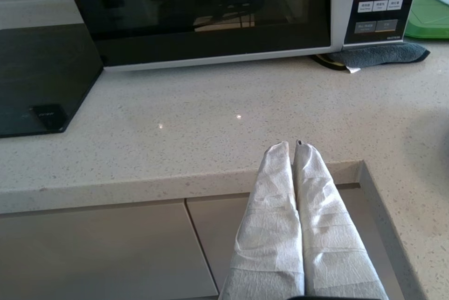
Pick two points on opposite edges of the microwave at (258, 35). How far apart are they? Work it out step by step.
Physical size: about 48.2 cm
Edge pixels: (90, 35), (403, 35)
Size in pixels = 403 - 90 = 313 px
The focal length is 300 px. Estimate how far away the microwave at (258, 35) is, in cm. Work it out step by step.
Distance from the camera = focal length * physical size / size in pixels = 300 * 48.2 / 313 = 46.2 cm
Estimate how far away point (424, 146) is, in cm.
35.9
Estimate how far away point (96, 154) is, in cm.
38.1
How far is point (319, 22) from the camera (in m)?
0.453
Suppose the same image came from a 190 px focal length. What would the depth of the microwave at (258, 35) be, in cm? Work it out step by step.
Distance from the camera = focal length * physical size / size in pixels = 190 * 48.2 / 313 = 29.3 cm
